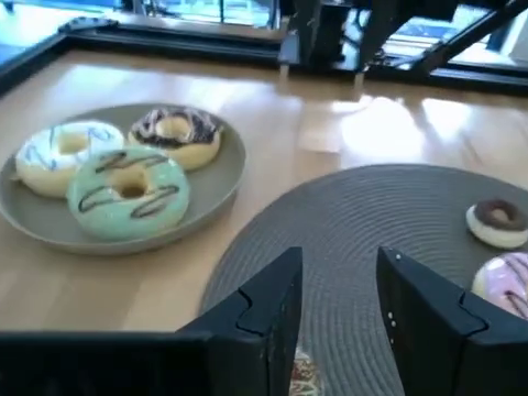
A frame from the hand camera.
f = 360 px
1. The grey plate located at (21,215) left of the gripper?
yes
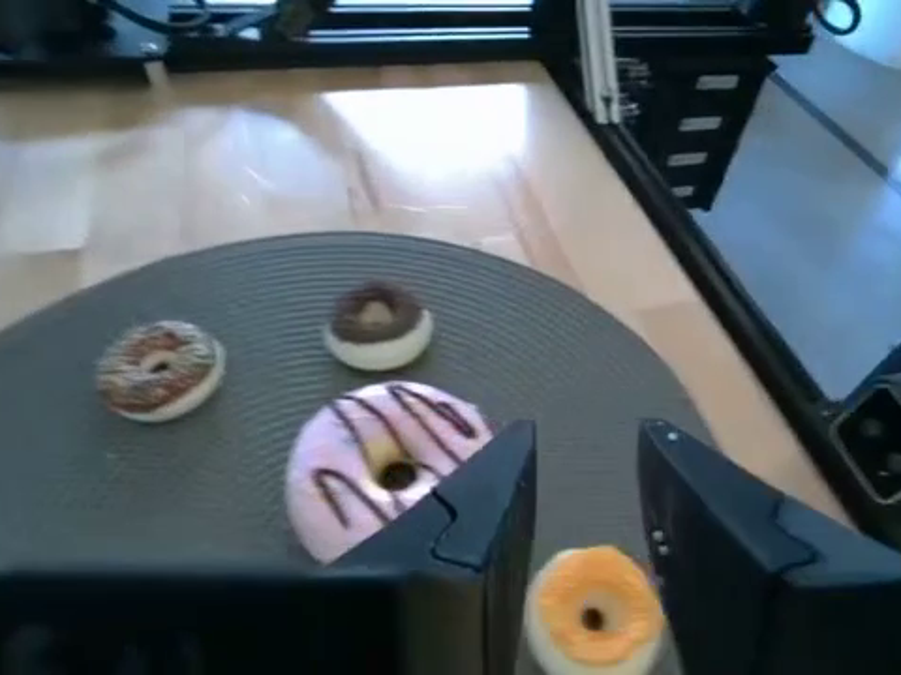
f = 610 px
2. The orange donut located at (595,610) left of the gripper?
no
